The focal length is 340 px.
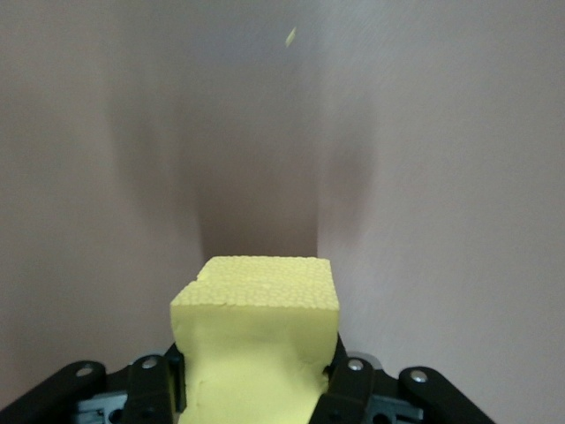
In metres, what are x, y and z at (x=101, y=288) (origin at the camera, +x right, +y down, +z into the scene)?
(-0.117, 0.046, 0.217)

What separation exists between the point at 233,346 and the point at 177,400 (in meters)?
0.032

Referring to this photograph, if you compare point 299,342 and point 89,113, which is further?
point 89,113

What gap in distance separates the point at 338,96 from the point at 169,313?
6.52 inches

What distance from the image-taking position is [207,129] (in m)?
0.192

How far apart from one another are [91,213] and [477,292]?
23.5 cm

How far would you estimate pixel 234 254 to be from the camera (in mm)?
205

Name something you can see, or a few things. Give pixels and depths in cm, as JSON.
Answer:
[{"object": "yellow block", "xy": [258, 331], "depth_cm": 11.4}]

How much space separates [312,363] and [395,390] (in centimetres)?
2.8

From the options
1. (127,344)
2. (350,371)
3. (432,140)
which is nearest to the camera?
(350,371)

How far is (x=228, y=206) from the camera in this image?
19.9cm

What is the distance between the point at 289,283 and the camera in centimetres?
13.3

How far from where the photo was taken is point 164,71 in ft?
0.614

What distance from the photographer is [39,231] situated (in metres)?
0.212

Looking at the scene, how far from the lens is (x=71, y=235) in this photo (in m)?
0.211

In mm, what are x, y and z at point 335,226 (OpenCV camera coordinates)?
(29, 6, 197)

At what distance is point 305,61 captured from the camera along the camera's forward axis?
0.180m

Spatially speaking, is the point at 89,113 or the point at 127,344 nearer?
the point at 89,113
